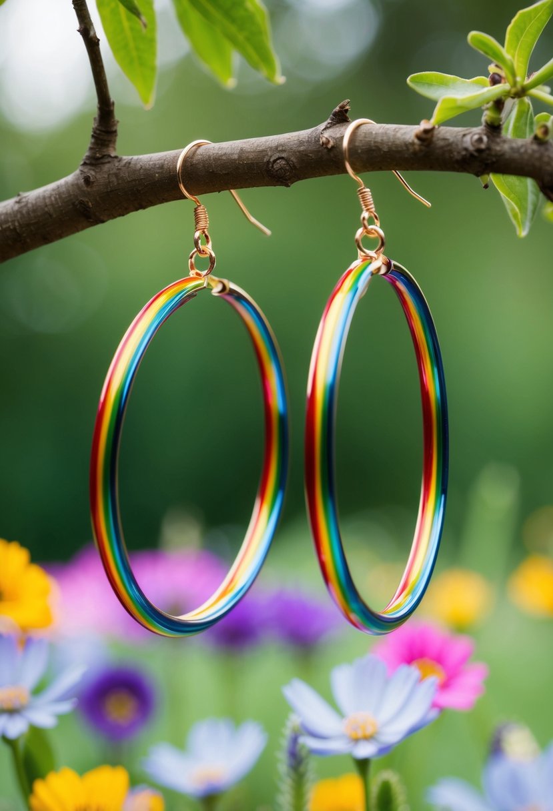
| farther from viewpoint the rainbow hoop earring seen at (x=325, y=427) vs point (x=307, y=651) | point (x=307, y=651) |
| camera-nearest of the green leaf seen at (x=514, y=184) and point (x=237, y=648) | the green leaf seen at (x=514, y=184) |
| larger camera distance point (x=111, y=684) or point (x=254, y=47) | point (x=111, y=684) |
